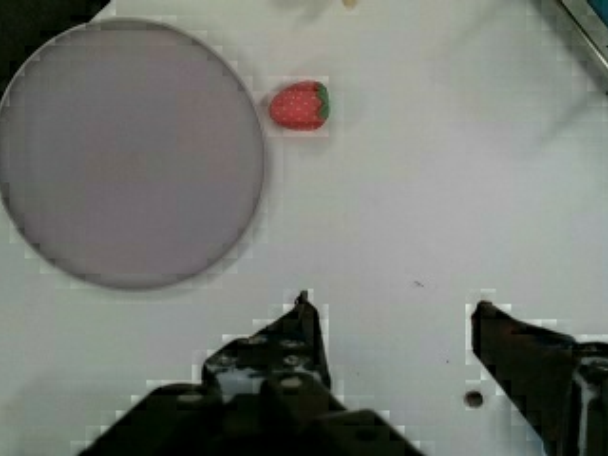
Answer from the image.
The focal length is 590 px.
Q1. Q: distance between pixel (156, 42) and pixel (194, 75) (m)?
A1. ~0.043 meters

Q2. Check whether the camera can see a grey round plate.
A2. yep

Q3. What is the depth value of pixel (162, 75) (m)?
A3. ~0.506 meters

